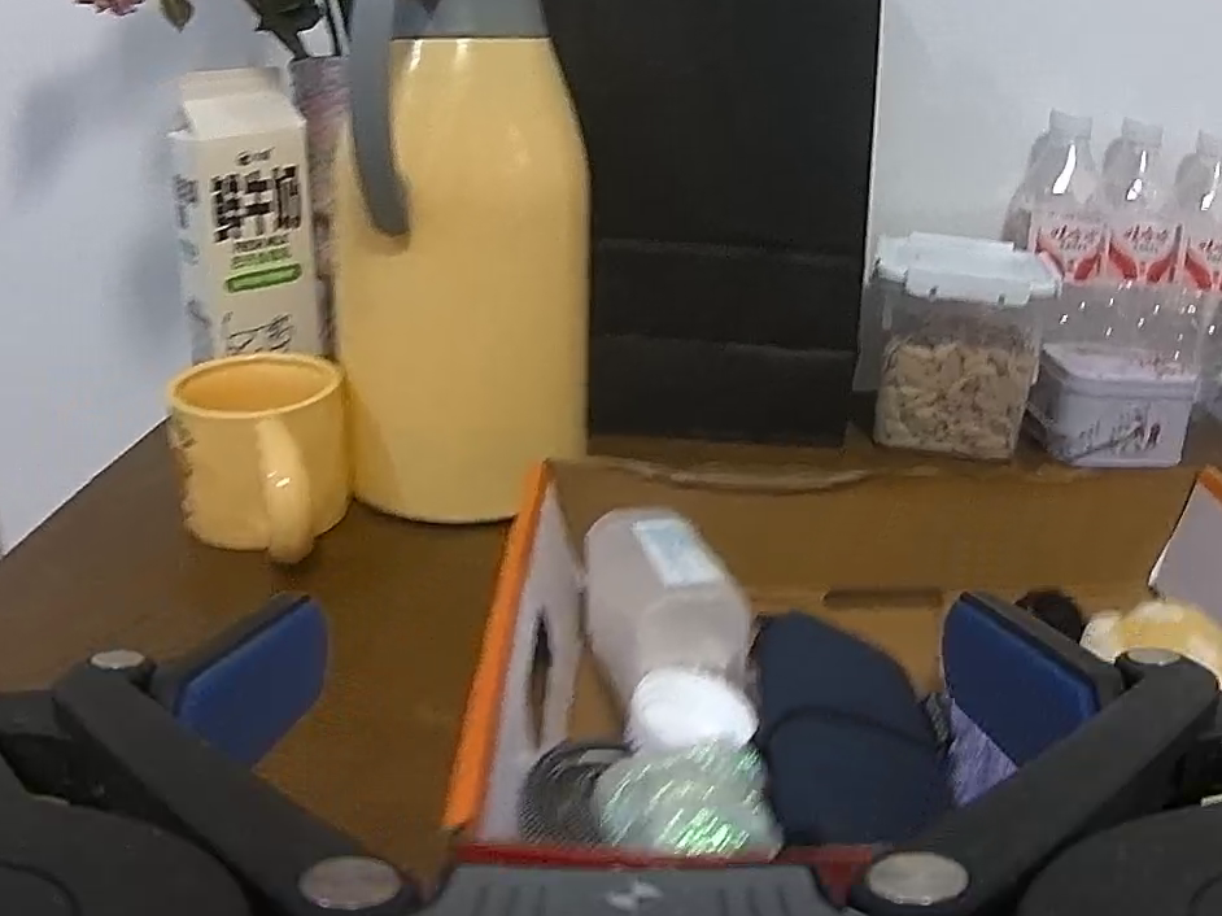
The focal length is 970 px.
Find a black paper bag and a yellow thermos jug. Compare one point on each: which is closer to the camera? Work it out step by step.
Black paper bag: pixel (729, 183), depth ≈ 58.7 cm
Yellow thermos jug: pixel (463, 274), depth ≈ 46.7 cm
Compare the depths: 46.7 < 58.7
Answer: yellow thermos jug
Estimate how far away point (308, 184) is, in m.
0.566
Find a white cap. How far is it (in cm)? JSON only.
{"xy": [692, 712], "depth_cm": 29.5}
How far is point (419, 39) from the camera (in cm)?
44.9
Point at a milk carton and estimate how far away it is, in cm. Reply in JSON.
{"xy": [243, 222], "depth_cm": 54.5}
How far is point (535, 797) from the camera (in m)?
0.262
